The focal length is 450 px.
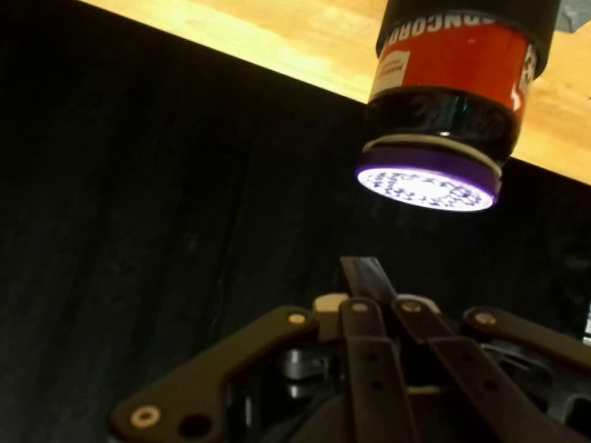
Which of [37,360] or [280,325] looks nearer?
[280,325]

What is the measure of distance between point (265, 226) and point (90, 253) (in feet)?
0.871

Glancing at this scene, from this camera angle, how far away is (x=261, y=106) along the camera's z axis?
72.6 centimetres

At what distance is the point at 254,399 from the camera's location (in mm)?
106

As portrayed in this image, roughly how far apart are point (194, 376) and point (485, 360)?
0.202ft

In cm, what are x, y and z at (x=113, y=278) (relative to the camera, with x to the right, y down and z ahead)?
(-26.7, 8.4, 65.2)

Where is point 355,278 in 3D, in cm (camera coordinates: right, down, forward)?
(1.9, 1.8, 14.7)

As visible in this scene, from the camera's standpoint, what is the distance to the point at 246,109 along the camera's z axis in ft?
2.363

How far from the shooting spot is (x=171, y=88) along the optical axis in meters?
0.681

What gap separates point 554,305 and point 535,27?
813mm

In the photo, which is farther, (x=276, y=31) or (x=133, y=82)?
(x=133, y=82)

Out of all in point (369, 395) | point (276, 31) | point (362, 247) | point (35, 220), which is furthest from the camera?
point (362, 247)

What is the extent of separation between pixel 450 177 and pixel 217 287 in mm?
566

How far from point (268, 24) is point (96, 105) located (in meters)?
0.380

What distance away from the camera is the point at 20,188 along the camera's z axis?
612 mm

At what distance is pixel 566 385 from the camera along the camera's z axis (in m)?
0.104

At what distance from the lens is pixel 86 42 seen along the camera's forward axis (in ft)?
2.098

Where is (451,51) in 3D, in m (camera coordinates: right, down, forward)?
(0.068, -0.074, 0.201)

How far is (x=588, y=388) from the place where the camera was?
0.101 meters

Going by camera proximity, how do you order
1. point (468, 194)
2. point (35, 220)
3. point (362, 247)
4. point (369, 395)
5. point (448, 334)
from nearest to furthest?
point (369, 395), point (448, 334), point (468, 194), point (35, 220), point (362, 247)

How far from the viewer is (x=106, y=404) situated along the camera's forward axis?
65.8cm

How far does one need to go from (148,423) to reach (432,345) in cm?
6.2

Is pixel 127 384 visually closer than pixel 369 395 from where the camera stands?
No
